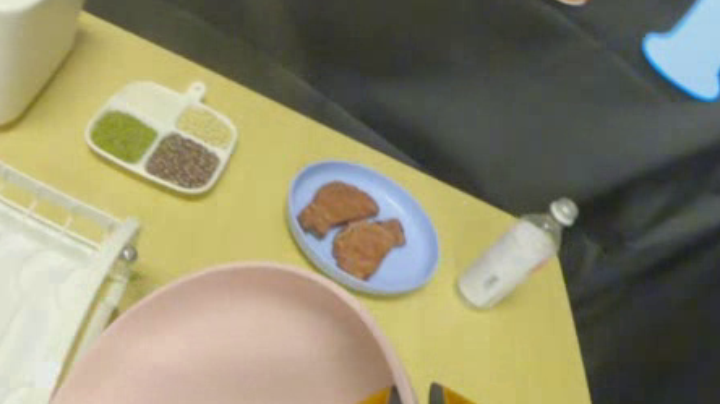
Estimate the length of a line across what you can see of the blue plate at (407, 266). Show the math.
Actual size ≈ 21.8 cm
Edges: (291, 187), (433, 272)
Apparent size = √((433 - 291)² + (272 - 187)²) = 165 px
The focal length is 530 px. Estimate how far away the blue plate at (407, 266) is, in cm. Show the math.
Distance from the camera = focal length · actual size / apparent size = 530 · 21.8 / 165 = 70.0 cm
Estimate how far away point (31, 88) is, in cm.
46.8
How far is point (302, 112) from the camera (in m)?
0.87
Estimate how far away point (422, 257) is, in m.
0.69
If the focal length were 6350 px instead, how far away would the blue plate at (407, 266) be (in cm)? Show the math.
Distance from the camera = focal length · actual size / apparent size = 6350 · 21.8 / 165 = 839.0 cm
